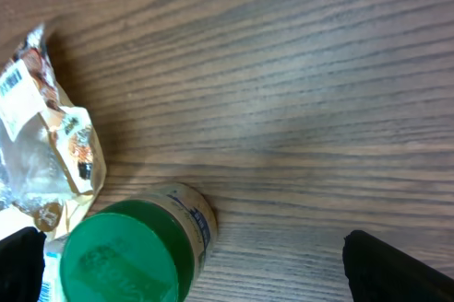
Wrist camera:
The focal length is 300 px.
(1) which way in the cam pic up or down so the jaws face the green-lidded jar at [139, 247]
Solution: Down
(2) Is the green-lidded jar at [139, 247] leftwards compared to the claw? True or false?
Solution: True
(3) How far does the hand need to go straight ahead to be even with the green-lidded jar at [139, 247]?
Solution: Approx. 3.5cm
